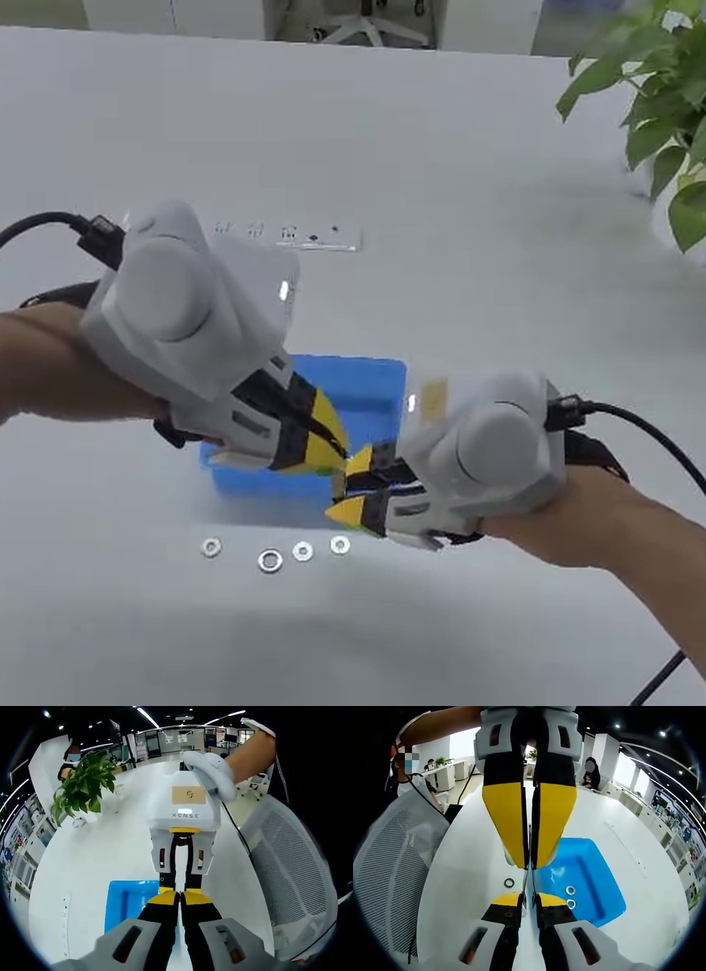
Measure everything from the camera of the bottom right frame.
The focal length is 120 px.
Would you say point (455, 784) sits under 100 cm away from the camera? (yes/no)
No
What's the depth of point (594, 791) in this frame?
173.6 cm
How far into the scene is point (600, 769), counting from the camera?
289.9 cm
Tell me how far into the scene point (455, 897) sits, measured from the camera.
15.0 cm
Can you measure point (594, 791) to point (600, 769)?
231.2 cm
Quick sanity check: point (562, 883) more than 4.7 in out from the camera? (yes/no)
Yes
